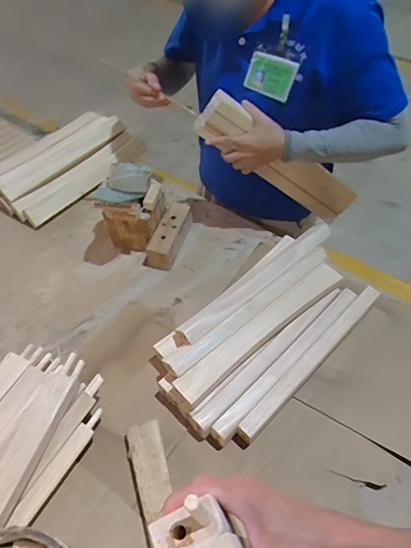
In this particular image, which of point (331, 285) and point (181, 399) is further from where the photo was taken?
point (331, 285)

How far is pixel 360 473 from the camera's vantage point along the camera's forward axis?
0.64 meters

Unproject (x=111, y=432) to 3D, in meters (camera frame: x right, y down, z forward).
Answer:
(-0.156, 0.262, 0.689)

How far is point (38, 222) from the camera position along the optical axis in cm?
94.5

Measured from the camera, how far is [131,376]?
0.75m

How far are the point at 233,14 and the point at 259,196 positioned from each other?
34.4 centimetres

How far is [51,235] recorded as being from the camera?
989mm

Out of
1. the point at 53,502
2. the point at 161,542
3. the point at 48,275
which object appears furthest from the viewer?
the point at 48,275

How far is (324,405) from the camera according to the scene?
2.304 ft

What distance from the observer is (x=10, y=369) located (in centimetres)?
70.2

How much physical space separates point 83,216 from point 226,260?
0.37 m

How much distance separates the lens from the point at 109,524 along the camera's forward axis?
61.1 centimetres

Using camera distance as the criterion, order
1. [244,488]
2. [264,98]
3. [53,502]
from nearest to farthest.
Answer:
[244,488]
[53,502]
[264,98]

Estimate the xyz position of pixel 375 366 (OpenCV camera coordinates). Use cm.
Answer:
(30.1, 16.3, 73.8)

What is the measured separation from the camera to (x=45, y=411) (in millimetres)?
603

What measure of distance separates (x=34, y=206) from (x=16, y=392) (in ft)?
1.44

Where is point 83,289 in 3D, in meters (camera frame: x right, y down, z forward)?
(-0.250, 0.032, 0.854)

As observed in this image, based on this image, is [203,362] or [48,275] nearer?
[203,362]

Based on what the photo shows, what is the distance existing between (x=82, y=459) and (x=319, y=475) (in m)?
0.37

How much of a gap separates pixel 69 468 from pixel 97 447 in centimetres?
6.0

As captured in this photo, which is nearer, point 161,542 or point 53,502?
point 161,542

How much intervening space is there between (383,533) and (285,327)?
0.42 meters

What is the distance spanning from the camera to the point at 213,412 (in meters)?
0.66
